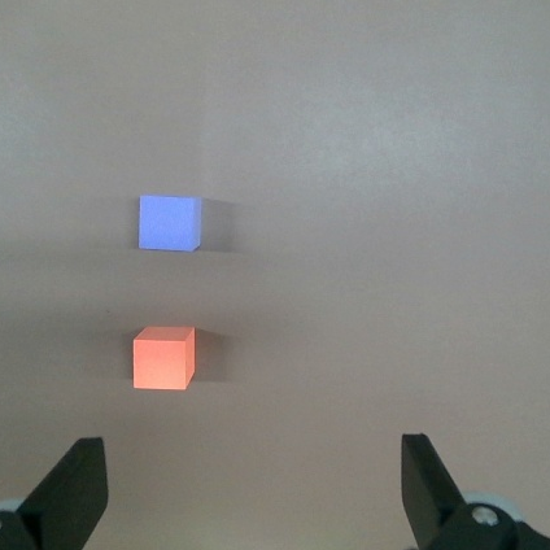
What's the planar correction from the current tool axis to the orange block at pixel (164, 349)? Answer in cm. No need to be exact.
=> Left 13 cm, down 9 cm
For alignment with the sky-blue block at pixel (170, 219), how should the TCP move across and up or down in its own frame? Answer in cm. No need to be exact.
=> Left 12 cm, up 6 cm
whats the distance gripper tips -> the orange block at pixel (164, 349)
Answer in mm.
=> 445 mm
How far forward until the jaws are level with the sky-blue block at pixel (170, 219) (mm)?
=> 412 mm
